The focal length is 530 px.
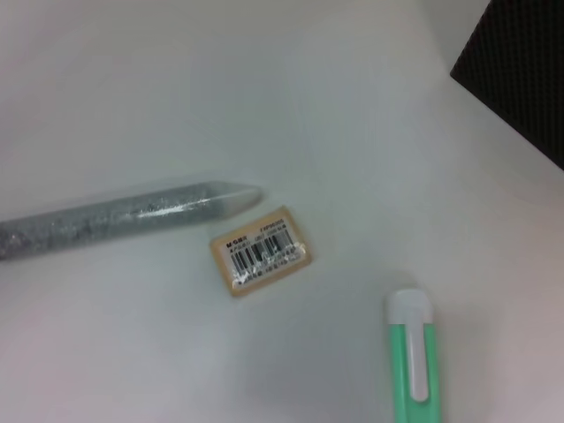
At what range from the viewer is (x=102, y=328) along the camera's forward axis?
0.651 ft

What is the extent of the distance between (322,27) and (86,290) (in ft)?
0.453

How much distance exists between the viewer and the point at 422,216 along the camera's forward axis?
0.657 feet

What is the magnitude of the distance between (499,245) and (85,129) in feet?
0.540

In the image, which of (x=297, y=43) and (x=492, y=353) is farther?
(x=297, y=43)

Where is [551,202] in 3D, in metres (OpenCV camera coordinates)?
(0.100, -0.003, 0.199)

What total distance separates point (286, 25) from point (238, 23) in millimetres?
20

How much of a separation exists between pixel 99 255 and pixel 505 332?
151 millimetres

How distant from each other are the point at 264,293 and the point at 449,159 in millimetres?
87

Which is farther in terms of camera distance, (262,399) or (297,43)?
(297,43)

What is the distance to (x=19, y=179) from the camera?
21.1cm

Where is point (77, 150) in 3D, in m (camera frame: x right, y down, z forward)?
(-0.080, -0.024, 0.213)

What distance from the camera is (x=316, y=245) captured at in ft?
0.657

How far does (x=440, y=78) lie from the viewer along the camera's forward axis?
21.1 cm

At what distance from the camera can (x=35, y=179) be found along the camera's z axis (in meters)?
0.211

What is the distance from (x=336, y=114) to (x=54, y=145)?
0.112 m

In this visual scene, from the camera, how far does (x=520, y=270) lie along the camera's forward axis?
19.5cm

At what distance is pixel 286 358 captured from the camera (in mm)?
193

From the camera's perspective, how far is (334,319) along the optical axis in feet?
0.638

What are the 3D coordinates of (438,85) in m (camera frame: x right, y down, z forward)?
(0.061, -0.050, 0.210)
